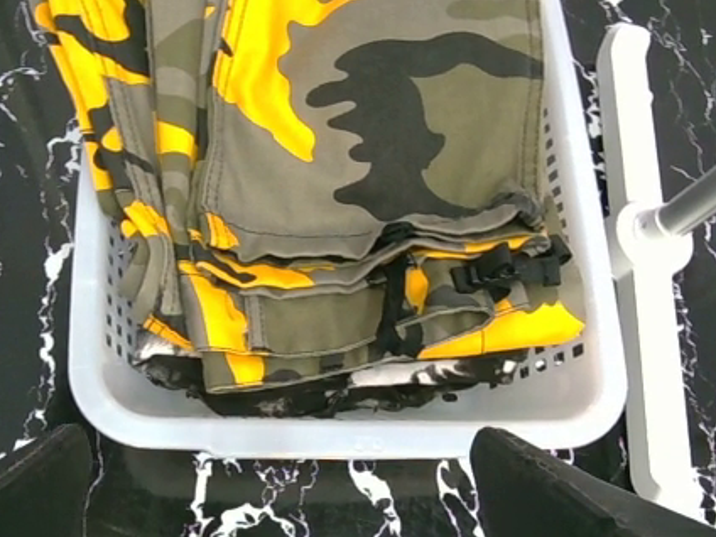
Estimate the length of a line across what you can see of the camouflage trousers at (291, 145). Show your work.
Real size ≈ 23.0 cm
Edge pixels: (93, 174), (541, 110)
Apparent size = √((541 - 93)² + (174 - 110)²) = 453 px
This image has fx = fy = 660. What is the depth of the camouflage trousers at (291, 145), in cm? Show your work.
Distance = focal length × real size / apparent size = 660 × 23.0 / 453 = 33.5 cm
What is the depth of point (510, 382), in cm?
36.8
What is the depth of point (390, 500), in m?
0.394
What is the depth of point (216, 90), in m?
0.338
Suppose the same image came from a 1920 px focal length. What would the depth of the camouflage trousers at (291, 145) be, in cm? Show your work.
Distance = focal length × real size / apparent size = 1920 × 23.0 / 453 = 97.5 cm
